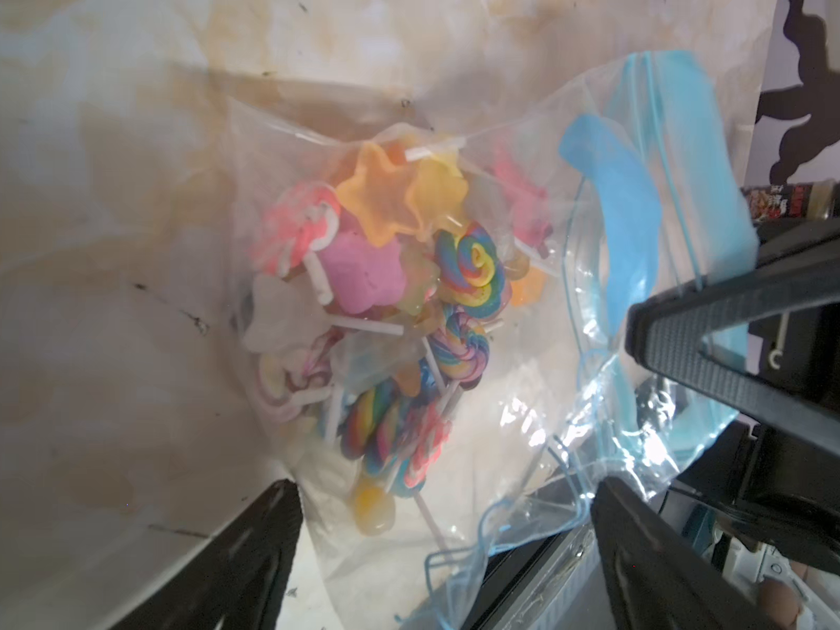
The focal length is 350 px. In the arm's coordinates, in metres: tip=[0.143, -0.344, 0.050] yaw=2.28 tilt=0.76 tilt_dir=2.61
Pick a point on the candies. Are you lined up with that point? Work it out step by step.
Candies: pixel (371, 273)
Where the gripper would land if it went straight down: (411, 478)
Error right in the image ≈ -0.006 m
Error up in the image ≈ 0.057 m
Image right, in the arm's axes = (cos(yaw), sin(yaw)) = (cos(2.28), sin(2.28)) = (-0.651, 0.759)
Image up, in the arm's axes = (-sin(yaw), cos(yaw)) = (-0.759, -0.651)
Move = error right × image right + error up × image up = -0.006 × (-0.651, 0.759) + 0.057 × (-0.759, -0.651) = (-0.039, -0.042) m
New position = tip + move = (0.143, -0.344) + (-0.039, -0.042) = (0.104, -0.386) m
Distance to move = √((-0.039)² + (-0.042)²) = 0.057 m
Lined up (within 0.02 m)? 0.057 ≥ 0.02, so no
